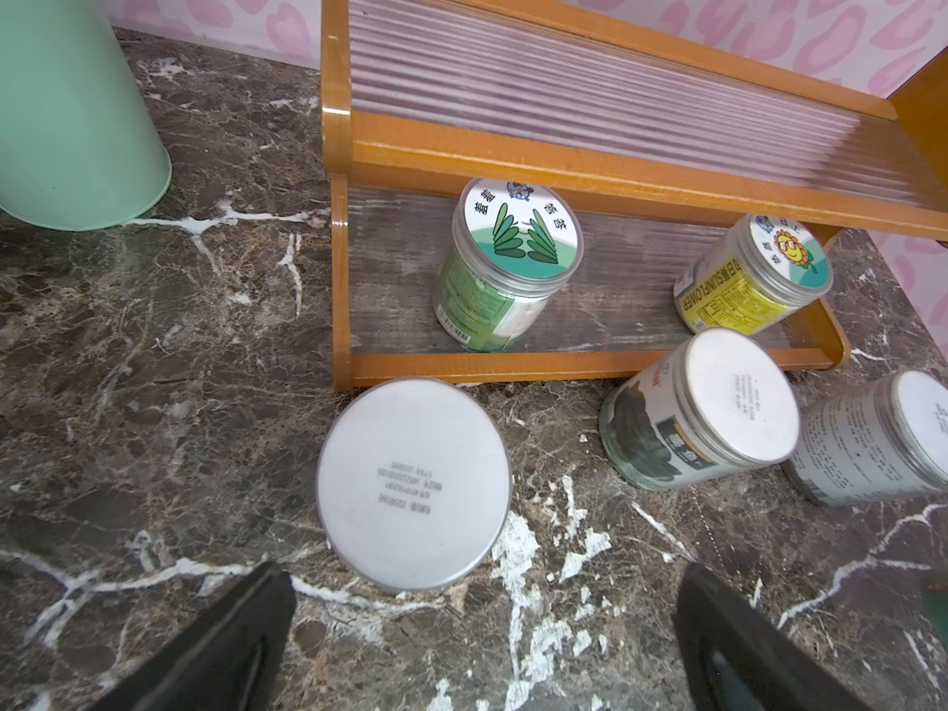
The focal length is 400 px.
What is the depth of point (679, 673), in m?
0.27
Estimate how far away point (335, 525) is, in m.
0.15
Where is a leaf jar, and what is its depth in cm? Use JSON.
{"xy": [519, 246], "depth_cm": 23.7}
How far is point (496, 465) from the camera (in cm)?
18.4
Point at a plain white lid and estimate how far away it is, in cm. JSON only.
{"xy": [722, 355], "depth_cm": 25.5}
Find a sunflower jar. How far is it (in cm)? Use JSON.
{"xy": [762, 273], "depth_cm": 30.7}
